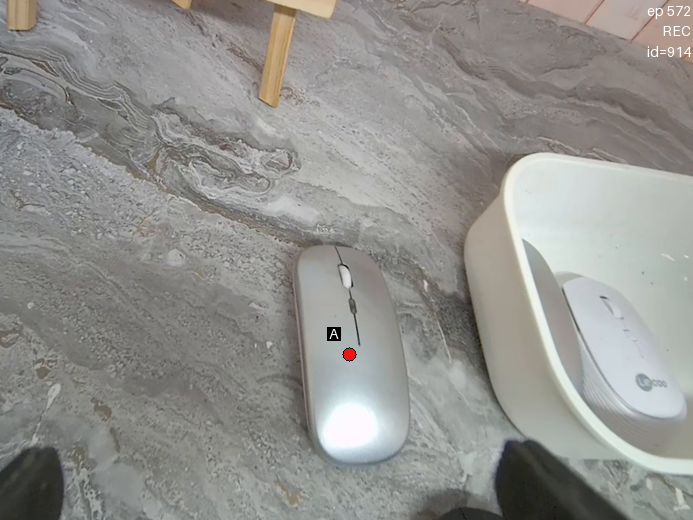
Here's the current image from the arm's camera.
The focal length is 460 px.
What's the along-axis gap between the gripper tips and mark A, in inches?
4.4
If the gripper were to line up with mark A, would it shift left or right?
right
